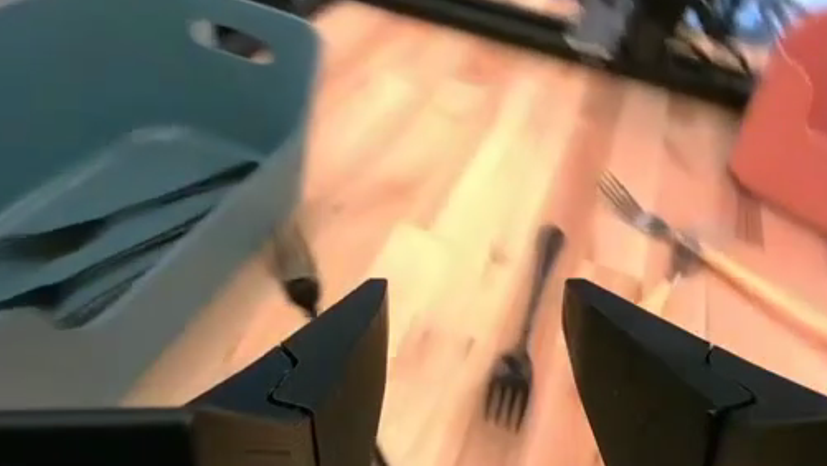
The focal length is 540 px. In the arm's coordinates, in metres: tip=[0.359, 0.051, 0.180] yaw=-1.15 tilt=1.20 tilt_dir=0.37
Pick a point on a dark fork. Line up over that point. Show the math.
Dark fork: at (510, 375)
Where the gripper would land: below the image
Offset right in the image ≈ 0.061 m
Offset up in the image ≈ 0.098 m
Image right, in the arm's axes = (cos(yaw), sin(yaw)) = (cos(-1.15), sin(-1.15)) = (0.408, -0.913)
Image up, in the arm's axes = (-sin(yaw), cos(yaw)) = (0.913, 0.408)
Move = offset right × image right + offset up × image up = 0.061 × (0.408, -0.913) + 0.098 × (0.913, 0.408) = (0.114, -0.016) m
New position = tip + move = (0.359, 0.051) + (0.114, -0.016) = (0.473, 0.035) m
Length of the move = √(0.114² + (-0.016)²) = 0.115 m
Lined up before moving (within 0.02 m)? 0.115 ≥ 0.02, so no
